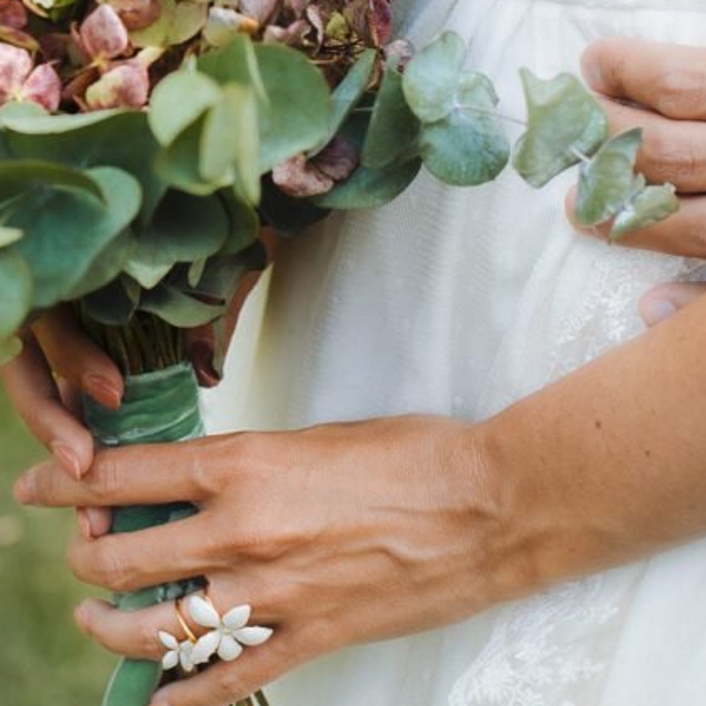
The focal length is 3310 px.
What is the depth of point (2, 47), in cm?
108.1
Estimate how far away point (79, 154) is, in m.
1.07
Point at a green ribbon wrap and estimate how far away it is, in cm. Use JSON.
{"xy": [133, 675], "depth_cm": 122.8}
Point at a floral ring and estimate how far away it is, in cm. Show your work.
Pixel: (209, 633)
Opposite edges: (159, 643), (268, 624)
Apparent size = √((268 - 159)² + (643 - 624)²) = 111 px
Actual size ≈ 3.9 cm
Depth = focal length · actual size / apparent size = 3310 · 3.9 / 111 = 116.3 cm
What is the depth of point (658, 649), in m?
1.14
